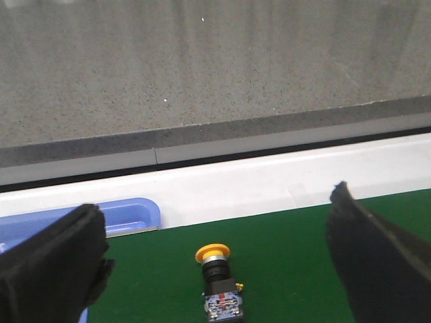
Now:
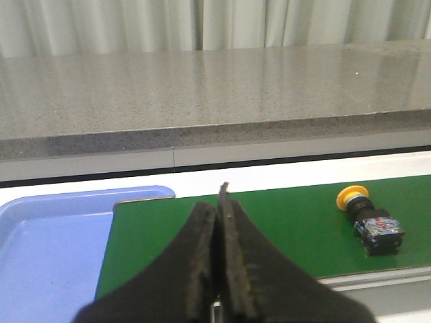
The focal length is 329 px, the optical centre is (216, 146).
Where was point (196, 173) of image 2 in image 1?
[181, 172]
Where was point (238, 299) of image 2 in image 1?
on the gripper
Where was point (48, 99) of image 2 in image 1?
[8, 85]
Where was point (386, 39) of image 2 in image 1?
out of view
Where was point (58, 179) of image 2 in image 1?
[32, 184]
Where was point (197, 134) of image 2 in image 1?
[180, 135]
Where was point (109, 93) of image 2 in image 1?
[77, 73]
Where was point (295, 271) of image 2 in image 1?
on the gripper
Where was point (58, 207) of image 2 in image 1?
[35, 229]
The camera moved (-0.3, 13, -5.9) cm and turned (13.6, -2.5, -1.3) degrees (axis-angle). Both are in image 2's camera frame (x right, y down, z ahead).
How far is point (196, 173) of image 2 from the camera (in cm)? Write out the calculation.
Same point in image 1: (181, 172)
Lens distortion: small
With the camera's turn undone = (181, 172) rotated by (-13.6, 2.5, 1.3) degrees = (193, 253)
Parallax in y = 253 - 173 = 80 px
Pixels from centre = 253 - 146 = 107 px
Depth = (focal length * move down - pixels from centre * move ahead) / parallax = (329 * 13 - 107 * (-5.9)) / 80 = (4277 - (-631.3)) / 80 = 4908.3 / 80 = 61.4 cm
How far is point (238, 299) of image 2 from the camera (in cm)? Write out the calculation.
Same point in image 1: it moves with the camera, so can't triangulate
Depth by eye ≈ 6.6 cm
